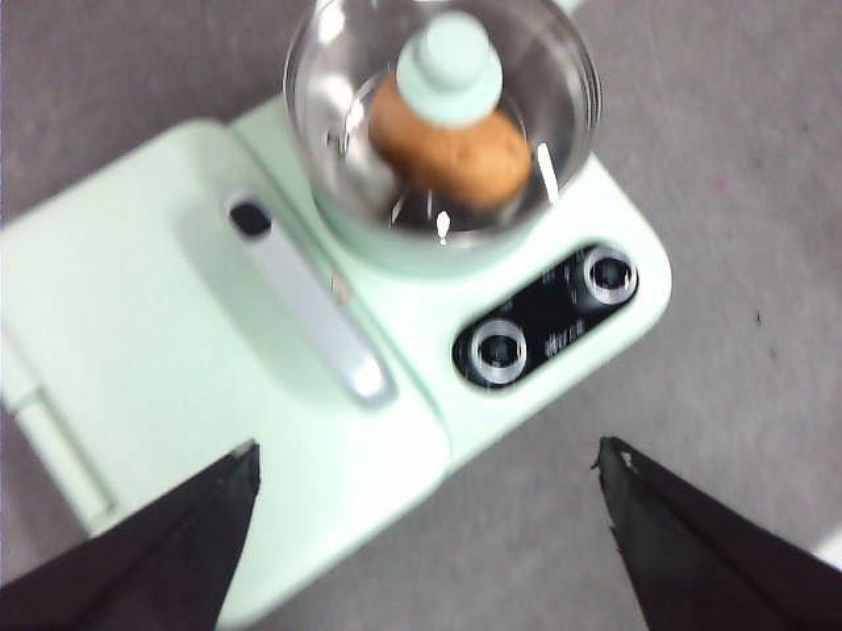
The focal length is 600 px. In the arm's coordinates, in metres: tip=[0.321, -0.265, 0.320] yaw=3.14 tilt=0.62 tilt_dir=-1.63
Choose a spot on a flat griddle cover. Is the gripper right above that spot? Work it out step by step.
Flat griddle cover: pixel (120, 342)
Where the gripper would land: (418, 468)
Gap right in the image ≈ -0.161 m
Gap up in the image ≈ 0.067 m
Image right, in the arm's axes = (cos(yaw), sin(yaw)) = (cos(3.14), sin(3.14)) = (-1.000, 0.002)
Image up, in the arm's axes = (-sin(yaw), cos(yaw)) = (-0.002, -1.000)
Move = gap right * image right + gap up * image up = -0.161 * (-1.000, 0.002) + 0.067 * (-0.002, -1.000) = (0.161, -0.067) m
Target = tip + move = (0.321, -0.265) + (0.161, -0.067) = (0.482, -0.332) m
Length of the move = sqrt(0.161^2 + (-0.067)^2) = 0.174 m
Lined up (within 0.02 m)? 0.174 >= 0.02, so no
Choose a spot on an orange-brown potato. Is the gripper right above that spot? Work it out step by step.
Orange-brown potato: pixel (461, 157)
Where the gripper would land: (418, 468)
Gap right in the image ≈ 0.021 m
Gap up in the image ≈ 0.151 m
Image right, in the arm's axes = (cos(yaw), sin(yaw)) = (cos(3.14), sin(3.14)) = (-1.000, 0.002)
Image up, in the arm's axes = (-sin(yaw), cos(yaw)) = (-0.002, -1.000)
Move = gap right * image right + gap up * image up = 0.021 * (-1.000, 0.002) + 0.151 * (-0.002, -1.000) = (-0.021, -0.151) m
Target = tip + move = (0.321, -0.265) + (-0.021, -0.151) = (0.300, -0.416) m
Length of the move = sqrt((-0.021)^2 + (-0.151)^2) = 0.152 m
Lined up (within 0.02 m)? 0.152 >= 0.02, so no
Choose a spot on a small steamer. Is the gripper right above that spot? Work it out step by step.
Small steamer: pixel (396, 237)
Where the gripper would land: (418, 468)
Gap right in the image ≈ -0.011 m
Gap up in the image ≈ 0.108 m
Image right, in the arm's axes = (cos(yaw), sin(yaw)) = (cos(3.14), sin(3.14)) = (-1.000, 0.002)
Image up, in the arm's axes = (-sin(yaw), cos(yaw)) = (-0.002, -1.000)
Move = gap right * image right + gap up * image up = -0.011 * (-1.000, 0.002) + 0.108 * (-0.002, -1.000) = (0.011, -0.108) m
Target = tip + move = (0.321, -0.265) + (0.011, -0.108) = (0.332, -0.373) m
Length of the move = sqrt(0.011^2 + (-0.108)^2) = 0.109 m
Lined up (within 0.02 m)? 0.109 >= 0.02, so no
